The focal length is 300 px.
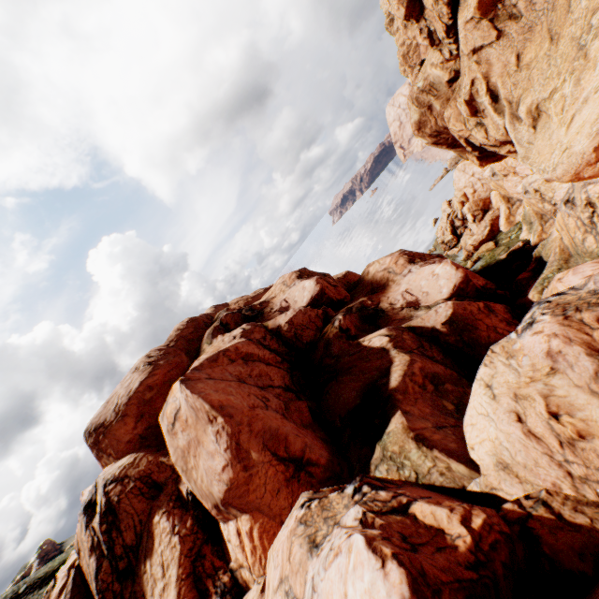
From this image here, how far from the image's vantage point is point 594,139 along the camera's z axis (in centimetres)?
1633

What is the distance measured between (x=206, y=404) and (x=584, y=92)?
28075mm

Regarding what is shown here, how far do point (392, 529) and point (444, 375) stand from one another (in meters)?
14.6

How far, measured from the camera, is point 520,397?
10.9 m

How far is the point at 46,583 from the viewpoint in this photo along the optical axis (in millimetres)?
49188

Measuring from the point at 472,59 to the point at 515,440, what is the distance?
2432 cm

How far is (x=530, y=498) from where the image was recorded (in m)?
9.71

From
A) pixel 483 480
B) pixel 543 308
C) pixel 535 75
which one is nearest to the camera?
pixel 483 480

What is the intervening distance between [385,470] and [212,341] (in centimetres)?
2609

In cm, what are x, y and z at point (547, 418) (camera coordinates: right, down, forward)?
(847, 407, 1021)

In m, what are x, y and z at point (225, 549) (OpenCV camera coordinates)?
(-5.29, 17.82, 21.31)

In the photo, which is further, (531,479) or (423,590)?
(531,479)

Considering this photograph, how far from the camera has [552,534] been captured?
8.42 metres

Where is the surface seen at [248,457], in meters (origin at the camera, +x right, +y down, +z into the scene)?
(-3.01, 9.31, 17.69)

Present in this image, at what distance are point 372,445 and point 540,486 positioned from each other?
7.64m

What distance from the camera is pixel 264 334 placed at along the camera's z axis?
3281 cm

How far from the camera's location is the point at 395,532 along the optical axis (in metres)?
8.56

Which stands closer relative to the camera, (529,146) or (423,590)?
(423,590)

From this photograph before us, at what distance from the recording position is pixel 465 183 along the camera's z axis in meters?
54.5

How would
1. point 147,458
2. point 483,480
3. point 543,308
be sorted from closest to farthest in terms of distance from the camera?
point 483,480 < point 543,308 < point 147,458

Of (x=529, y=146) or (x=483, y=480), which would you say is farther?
(x=529, y=146)

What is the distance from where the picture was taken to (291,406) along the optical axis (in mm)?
23781

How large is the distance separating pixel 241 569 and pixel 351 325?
67.5ft
